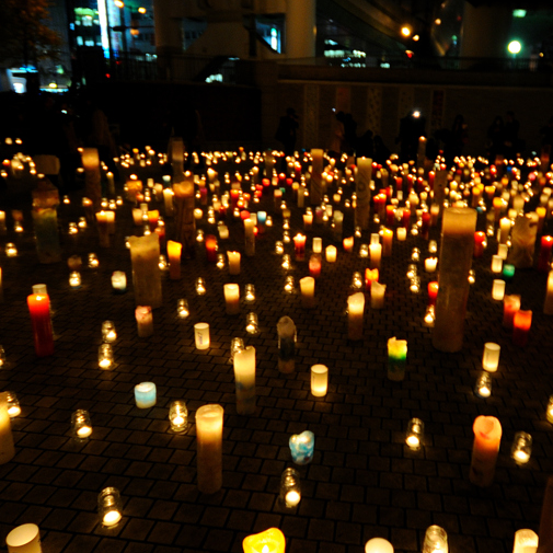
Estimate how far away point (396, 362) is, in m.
4.441
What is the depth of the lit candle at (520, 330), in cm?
518.8
